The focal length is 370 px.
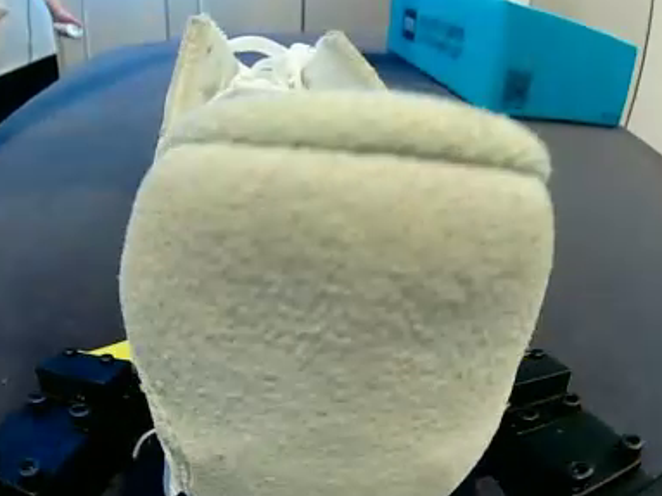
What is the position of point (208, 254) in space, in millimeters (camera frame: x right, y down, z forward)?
(-16, 1, 46)

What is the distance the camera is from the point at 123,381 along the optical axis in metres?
0.07

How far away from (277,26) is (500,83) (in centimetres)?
165.0

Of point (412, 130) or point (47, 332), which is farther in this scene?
point (47, 332)

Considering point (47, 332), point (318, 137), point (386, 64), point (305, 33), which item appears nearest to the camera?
point (318, 137)

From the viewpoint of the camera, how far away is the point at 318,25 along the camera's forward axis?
5.264 feet

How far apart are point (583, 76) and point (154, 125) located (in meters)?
0.53

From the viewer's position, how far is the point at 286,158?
0.04 m

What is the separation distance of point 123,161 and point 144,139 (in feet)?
0.14

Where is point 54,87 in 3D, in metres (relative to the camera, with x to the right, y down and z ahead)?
(-0.471, -0.260, 0.443)

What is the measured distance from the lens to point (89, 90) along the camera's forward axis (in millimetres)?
412

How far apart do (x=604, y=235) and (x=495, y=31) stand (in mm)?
255

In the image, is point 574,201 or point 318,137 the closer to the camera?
point 318,137

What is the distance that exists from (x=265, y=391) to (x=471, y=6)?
473mm

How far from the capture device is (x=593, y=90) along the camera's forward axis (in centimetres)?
38.2

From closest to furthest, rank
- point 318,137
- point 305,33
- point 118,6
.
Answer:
point 318,137 → point 305,33 → point 118,6

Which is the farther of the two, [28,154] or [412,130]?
[28,154]

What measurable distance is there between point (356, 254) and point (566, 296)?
0.18 m

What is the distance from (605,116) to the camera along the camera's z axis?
0.42 metres

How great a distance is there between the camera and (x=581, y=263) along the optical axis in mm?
195

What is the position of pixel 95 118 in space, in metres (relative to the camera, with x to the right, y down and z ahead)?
(-0.263, -0.139, 0.328)

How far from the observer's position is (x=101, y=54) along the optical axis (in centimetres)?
63.8

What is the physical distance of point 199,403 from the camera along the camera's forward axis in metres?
0.05
